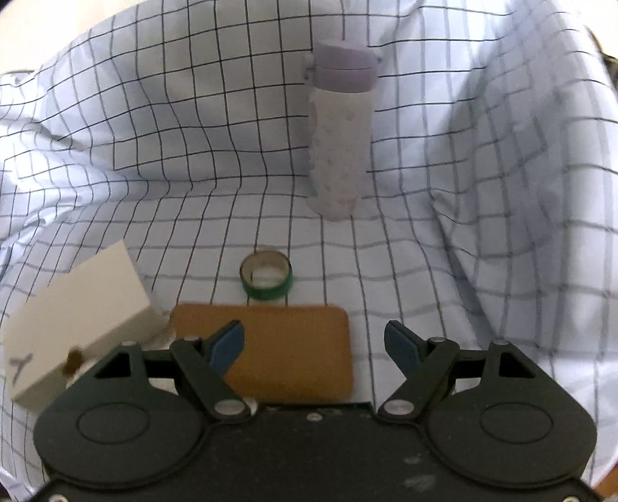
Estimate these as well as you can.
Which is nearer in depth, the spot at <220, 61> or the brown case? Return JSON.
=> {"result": "brown case"}
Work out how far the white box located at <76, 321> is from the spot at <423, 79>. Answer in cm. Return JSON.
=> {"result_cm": 39.1}
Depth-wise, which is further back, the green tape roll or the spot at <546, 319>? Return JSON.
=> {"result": "green tape roll"}
